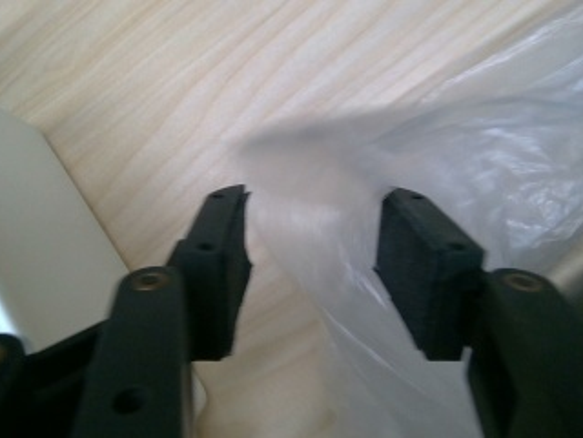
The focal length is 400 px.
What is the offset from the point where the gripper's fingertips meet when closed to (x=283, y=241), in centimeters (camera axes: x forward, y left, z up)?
(4.3, 1.1, -0.1)

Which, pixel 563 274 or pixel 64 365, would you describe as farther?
pixel 563 274

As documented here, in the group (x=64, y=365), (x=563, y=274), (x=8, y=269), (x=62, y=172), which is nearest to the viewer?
(x=64, y=365)

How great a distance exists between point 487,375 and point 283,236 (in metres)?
0.098

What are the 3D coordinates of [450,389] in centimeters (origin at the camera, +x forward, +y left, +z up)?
(13.8, -5.5, -5.9)

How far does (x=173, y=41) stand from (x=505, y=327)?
0.172 metres

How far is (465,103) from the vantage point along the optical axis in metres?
0.151

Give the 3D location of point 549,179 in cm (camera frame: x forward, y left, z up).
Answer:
(14.2, -9.2, 1.4)

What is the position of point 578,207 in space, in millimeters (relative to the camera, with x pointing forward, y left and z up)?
(140, -101, 4)

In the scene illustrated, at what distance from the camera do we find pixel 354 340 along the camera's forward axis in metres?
0.147

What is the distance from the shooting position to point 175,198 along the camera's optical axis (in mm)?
167

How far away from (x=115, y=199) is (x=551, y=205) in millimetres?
172

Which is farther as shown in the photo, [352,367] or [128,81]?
[128,81]

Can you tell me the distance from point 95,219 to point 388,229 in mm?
130

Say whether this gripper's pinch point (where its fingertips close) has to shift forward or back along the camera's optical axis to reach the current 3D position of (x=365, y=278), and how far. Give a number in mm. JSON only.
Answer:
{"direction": "forward", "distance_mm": 35}

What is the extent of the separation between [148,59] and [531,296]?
174 millimetres

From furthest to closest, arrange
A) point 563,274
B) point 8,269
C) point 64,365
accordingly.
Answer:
point 563,274 → point 8,269 → point 64,365

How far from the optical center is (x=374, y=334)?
14.6 centimetres

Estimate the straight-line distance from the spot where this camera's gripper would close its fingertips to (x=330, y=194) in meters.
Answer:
0.046

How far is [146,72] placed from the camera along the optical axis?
6.93 inches

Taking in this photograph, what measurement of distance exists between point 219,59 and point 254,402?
142 millimetres

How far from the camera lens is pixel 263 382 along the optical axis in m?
0.151

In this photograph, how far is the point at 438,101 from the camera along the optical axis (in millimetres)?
153

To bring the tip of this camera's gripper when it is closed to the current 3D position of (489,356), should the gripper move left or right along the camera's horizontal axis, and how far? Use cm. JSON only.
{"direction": "right", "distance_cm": 2.6}

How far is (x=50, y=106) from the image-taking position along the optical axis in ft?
0.600

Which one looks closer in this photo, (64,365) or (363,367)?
(64,365)

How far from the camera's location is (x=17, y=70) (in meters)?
0.189
